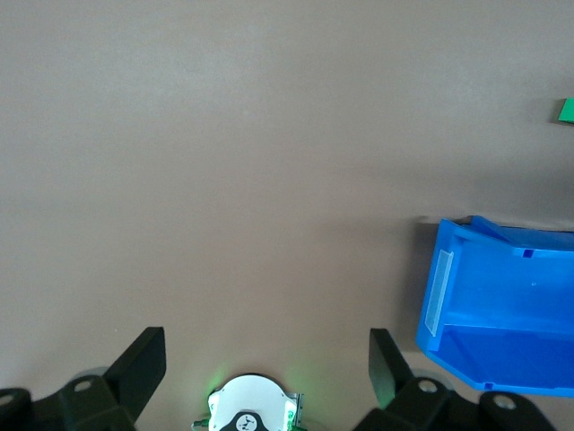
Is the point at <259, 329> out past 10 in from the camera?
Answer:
Yes
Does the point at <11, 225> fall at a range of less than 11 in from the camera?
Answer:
No
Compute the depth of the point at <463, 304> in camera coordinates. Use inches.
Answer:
Approximately 25.0 in
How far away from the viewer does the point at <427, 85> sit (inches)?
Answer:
Approximately 20.8 in
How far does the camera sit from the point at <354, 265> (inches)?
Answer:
Approximately 24.5 in
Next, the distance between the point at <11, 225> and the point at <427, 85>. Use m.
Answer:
Approximately 0.764 m
